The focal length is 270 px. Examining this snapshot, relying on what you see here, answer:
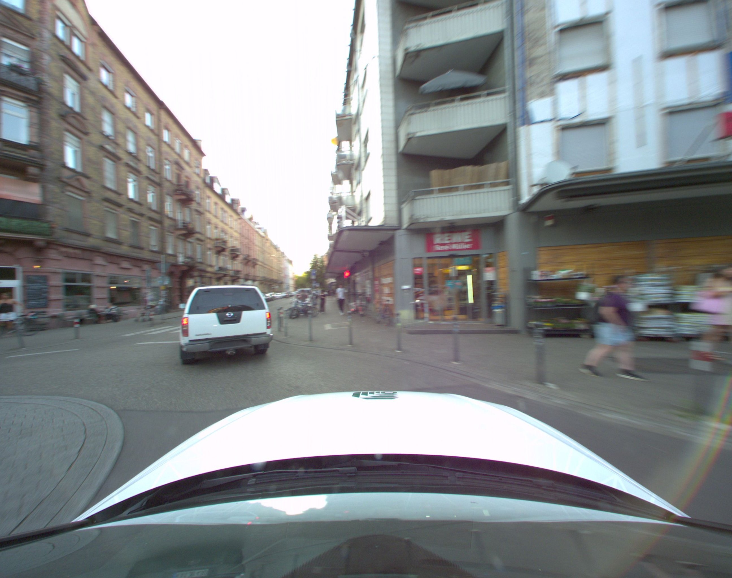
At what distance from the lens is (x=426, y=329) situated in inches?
334

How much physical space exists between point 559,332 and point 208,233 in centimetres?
3913

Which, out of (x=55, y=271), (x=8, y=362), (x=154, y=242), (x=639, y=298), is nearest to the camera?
(x=639, y=298)

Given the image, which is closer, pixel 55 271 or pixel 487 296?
pixel 487 296

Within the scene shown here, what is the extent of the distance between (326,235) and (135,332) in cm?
2935

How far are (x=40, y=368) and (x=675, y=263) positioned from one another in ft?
51.2

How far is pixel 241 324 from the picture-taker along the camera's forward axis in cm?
585

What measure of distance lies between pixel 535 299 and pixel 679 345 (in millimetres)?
2742

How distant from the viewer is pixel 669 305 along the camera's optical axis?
707 centimetres

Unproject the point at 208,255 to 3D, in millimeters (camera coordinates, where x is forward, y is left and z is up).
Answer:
(35357, 21000, 4063)

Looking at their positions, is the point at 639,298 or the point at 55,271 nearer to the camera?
the point at 639,298

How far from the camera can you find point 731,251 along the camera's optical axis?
6.79 meters

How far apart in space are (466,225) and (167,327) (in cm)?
1535

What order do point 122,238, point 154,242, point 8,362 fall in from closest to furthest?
1. point 8,362
2. point 122,238
3. point 154,242

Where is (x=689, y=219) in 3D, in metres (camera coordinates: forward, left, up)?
(6.98, -8.11, 1.71)

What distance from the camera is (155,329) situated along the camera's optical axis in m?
13.6

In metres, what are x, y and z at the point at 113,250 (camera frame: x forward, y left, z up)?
(18.45, 17.36, 2.44)

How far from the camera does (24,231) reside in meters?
12.9

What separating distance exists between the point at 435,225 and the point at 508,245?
2.43 metres

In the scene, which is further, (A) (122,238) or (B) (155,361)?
(A) (122,238)

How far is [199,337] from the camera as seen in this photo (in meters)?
5.45

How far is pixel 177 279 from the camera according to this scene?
26.6 m

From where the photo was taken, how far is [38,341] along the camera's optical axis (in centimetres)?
1072
